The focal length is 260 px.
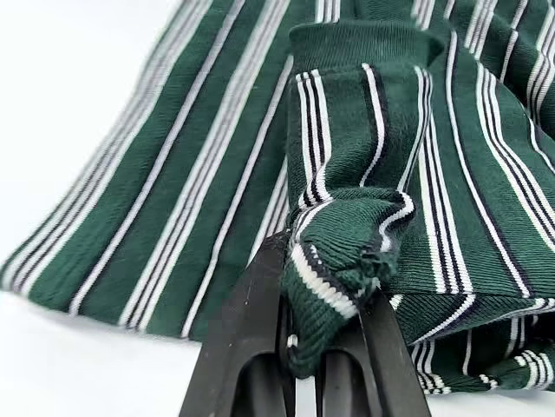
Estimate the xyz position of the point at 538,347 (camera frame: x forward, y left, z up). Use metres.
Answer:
(0.118, -0.115, -0.058)

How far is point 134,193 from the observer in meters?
0.130

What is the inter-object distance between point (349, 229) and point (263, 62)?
138mm

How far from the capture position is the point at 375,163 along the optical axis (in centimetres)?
9.3

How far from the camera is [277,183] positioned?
0.138 m

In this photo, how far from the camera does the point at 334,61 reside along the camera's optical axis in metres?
0.107

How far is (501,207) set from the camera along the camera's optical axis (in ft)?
0.374

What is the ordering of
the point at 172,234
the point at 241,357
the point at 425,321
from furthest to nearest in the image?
the point at 172,234 → the point at 425,321 → the point at 241,357

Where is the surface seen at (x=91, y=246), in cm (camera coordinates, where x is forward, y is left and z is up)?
(12.0, 8.9, -1.1)

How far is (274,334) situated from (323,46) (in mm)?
112

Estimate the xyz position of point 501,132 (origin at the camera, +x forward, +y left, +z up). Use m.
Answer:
(0.145, -0.120, 0.049)

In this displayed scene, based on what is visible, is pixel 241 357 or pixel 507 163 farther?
pixel 507 163

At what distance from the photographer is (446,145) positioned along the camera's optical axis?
13.4 centimetres

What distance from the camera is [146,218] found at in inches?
4.96

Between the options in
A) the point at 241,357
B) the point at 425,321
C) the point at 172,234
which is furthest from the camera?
the point at 172,234

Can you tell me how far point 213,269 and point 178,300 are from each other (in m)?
0.024

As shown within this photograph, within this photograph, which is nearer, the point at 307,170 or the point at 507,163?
the point at 307,170

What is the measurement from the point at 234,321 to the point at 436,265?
0.073 meters

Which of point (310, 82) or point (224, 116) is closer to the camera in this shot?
point (310, 82)

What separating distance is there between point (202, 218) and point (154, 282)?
0.123 feet

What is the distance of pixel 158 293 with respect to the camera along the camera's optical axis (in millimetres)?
121

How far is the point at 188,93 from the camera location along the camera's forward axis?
14.9cm

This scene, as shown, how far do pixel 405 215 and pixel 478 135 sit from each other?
10.6 cm
